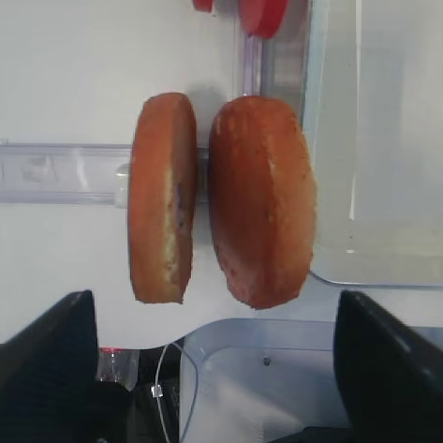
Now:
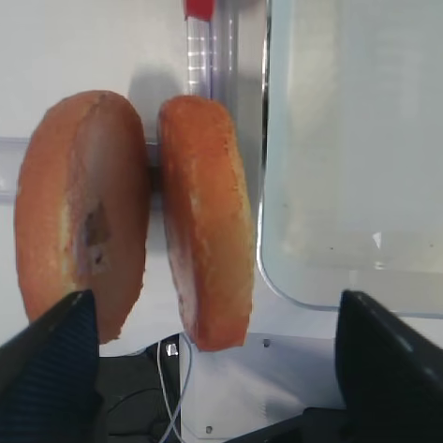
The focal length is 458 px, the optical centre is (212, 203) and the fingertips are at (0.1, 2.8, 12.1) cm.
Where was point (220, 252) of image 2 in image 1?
[293, 206]
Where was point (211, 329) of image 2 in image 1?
[279, 274]
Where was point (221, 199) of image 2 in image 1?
[292, 165]
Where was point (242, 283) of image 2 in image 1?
[307, 233]
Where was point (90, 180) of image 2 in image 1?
[178, 158]
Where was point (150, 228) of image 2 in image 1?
[195, 221]
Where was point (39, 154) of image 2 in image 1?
[149, 130]
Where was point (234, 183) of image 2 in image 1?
[302, 152]
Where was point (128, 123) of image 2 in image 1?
[191, 124]
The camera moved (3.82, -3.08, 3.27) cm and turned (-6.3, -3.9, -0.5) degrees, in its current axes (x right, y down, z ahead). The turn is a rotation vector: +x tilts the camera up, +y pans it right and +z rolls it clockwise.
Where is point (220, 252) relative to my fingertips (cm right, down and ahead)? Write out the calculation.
Same point in image 1: (293, 206)
Lens distortion: small
With the camera's turn undone = (293, 206) rotated by (6.3, 3.9, 0.5) degrees = (326, 156)
Parallax in x = 326 - 220 = 106 px
Pixels from centre = 326 - 212 = 114 px
Depth = (focal length × move right - pixels from centre × move ahead) / parallax = (458 × 3.82 - 114 × 3.27) / 106 = (1749.56 - 372.78) / 106 = 1376.78 / 106 = 13.0 cm
Right of the camera = (x - centre x) × depth / focal length = (220 - 212) × 13.0 / 458 = 0.2 cm
Down from the camera = (y - centre y) × depth / focal length = (252 - 203) × 13.0 / 458 = 1.4 cm
From the fingertips = (right, down, depth) - fingertips = (0.2, 1.4, 13.0) - (0.1, 2.8, 12.1) = (0.1, -1.4, 0.9) cm
If I closed now, would that point be between the fingertips? maybe
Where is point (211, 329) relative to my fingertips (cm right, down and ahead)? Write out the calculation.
Same point in image 1: (279, 274)
Lens distortion: small
With the camera's turn undone = (279, 274) rotated by (6.3, 3.9, 0.5) degrees = (310, 224)
Parallax in y = 224 - 329 = -105 px
Pixels from centre = 224 - 203 = 21 px
Depth = (focal length × move down - pixels from centre × move ahead) / parallax = (458 × (-3.08) - 21 × 3.27) / (-105) = (-1410.64 - 68.67) / (-105) = -1479.31 / (-105) = 14.1 cm
Right of the camera = (x - centre x) × depth / focal length = (211 - 212) × 14.1 / 458 = 0.0 cm
Down from the camera = (y - centre y) × depth / focal length = (329 - 203) × 14.1 / 458 = 3.9 cm
From the fingertips = (right, down, depth) - fingertips = (0.0, 3.9, 14.1) - (0.1, 2.8, 12.1) = (-0.1, 1.1, 2.0) cm
If I closed now, would that point be between the fingertips? maybe
